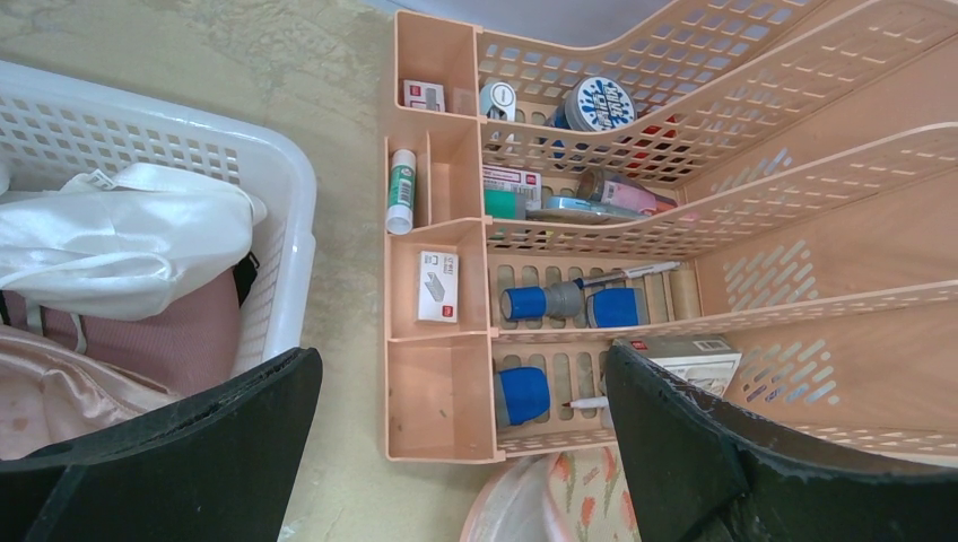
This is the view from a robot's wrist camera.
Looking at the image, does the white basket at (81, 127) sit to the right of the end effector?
No

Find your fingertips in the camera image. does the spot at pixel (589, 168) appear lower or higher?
Higher

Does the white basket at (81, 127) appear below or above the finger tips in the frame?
Above

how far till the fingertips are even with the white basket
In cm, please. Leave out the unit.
16.8

